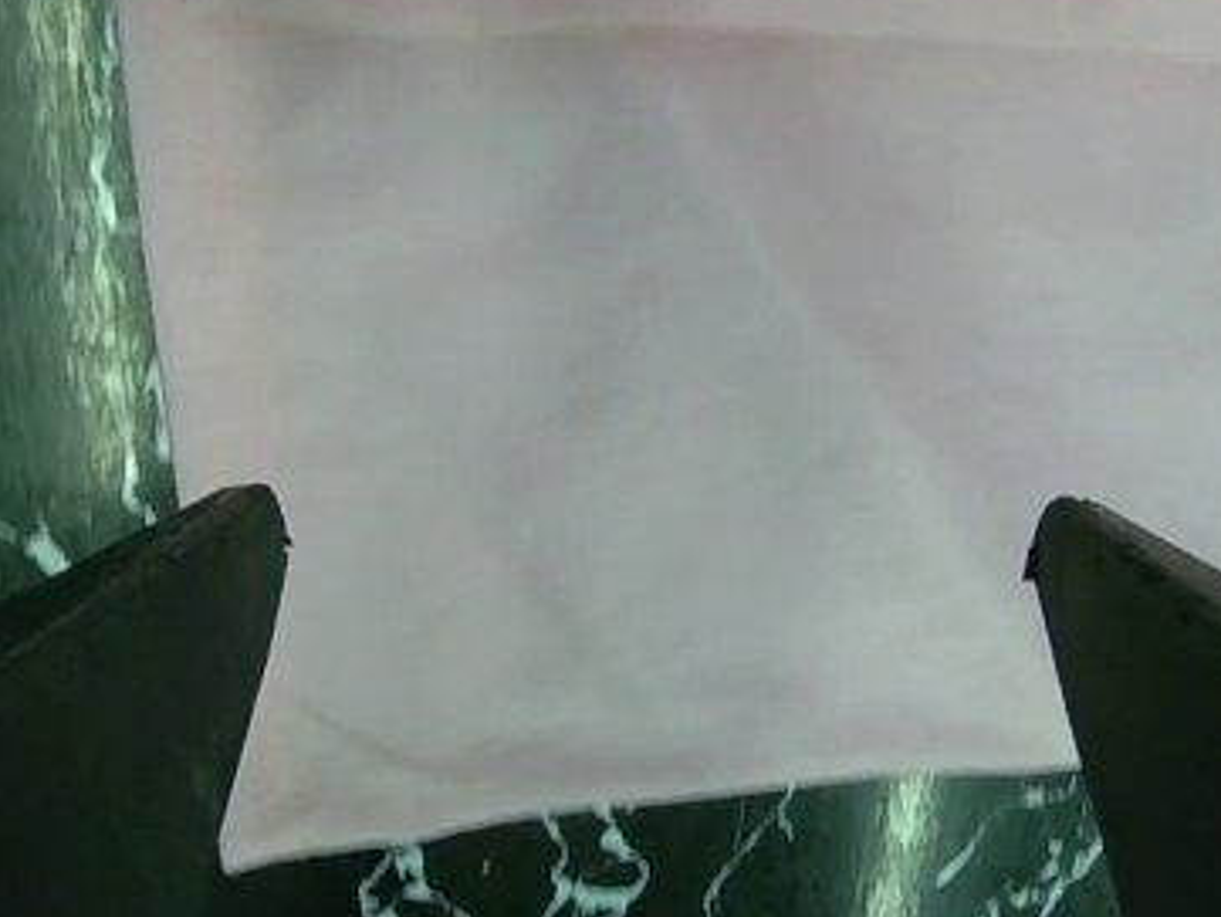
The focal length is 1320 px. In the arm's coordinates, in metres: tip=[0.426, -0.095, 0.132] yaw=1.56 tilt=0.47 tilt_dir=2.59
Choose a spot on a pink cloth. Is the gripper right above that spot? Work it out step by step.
Pink cloth: at (826, 42)
Spot straight below the gripper: (514, 169)
Offset right in the image ≈ 0.061 m
Offset up in the image ≈ 0.023 m
Image right, in the arm's axes = (cos(yaw), sin(yaw)) = (cos(1.56), sin(1.56)) = (0.011, 1.000)
Image up, in the arm's axes = (-sin(yaw), cos(yaw)) = (-1.000, 0.011)
Move = offset right × image right + offset up × image up = 0.061 × (0.011, 1.000) + 0.023 × (-1.000, 0.011) = (-0.022, 0.061) m
New position = tip + move = (0.426, -0.095) + (-0.022, 0.061) = (0.404, -0.034) m
Distance to move = √((-0.022)² + 0.061²) = 0.065 m
Lined up (within 0.02 m)? 0.065 ≥ 0.02, so no
